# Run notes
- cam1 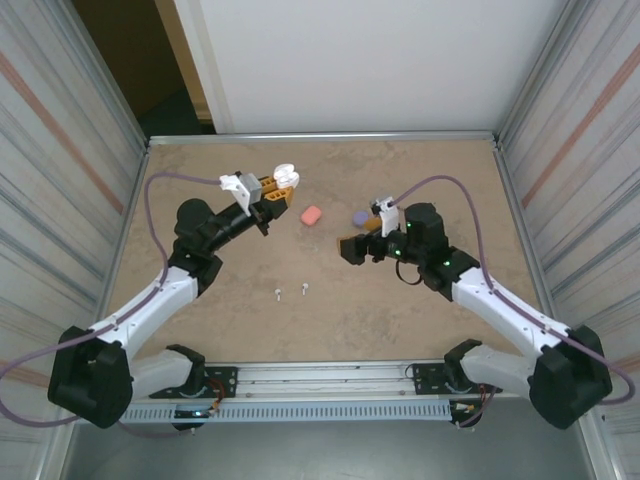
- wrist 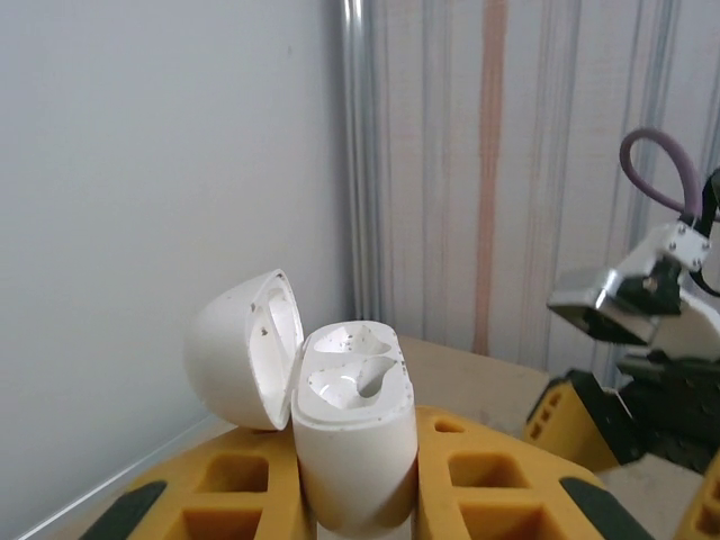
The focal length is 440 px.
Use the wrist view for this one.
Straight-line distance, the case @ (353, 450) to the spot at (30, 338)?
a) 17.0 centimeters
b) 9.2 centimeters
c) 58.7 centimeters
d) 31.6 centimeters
c)
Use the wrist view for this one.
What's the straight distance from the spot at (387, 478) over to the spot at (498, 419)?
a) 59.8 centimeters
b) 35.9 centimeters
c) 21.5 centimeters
a)
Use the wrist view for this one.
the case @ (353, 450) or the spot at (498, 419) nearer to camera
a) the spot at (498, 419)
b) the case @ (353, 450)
b)
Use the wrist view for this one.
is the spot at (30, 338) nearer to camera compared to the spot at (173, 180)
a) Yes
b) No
a)
